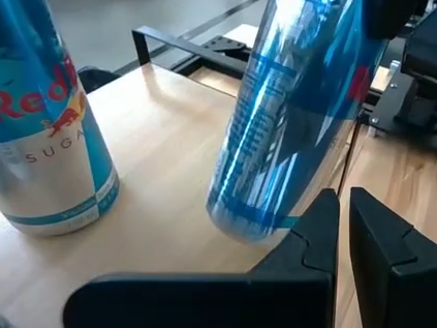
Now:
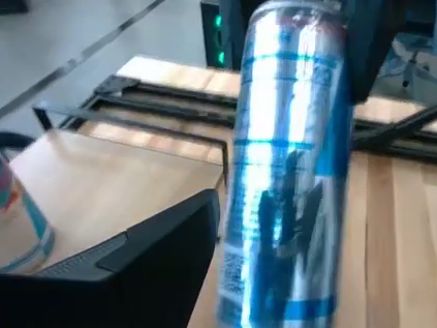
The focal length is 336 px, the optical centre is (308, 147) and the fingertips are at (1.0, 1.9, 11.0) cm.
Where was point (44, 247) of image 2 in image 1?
[101, 203]
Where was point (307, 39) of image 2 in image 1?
out of view
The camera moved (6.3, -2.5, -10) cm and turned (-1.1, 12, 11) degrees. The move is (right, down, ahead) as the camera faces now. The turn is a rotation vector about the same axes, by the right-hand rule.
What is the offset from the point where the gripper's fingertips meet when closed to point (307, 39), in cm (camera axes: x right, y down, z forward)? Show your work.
Same point in image 1: out of view, so can't triangulate
Depth by eye ≈ 13.7 cm
Right of the camera = (x − centre x) × depth / focal length = (307 − 308) × 13.7 / 336 = 0.0 cm
Down from the camera = (y − centre y) × depth / focal length = (39 − 147) × 13.7 / 336 = -4.4 cm
Offset = (right, down, depth) − fingertips = (0.0, -4.4, 13.7) − (1.0, 1.9, 11.0) = (-1.0, -6.3, 2.7) cm
Is that point where the fingertips would close? no
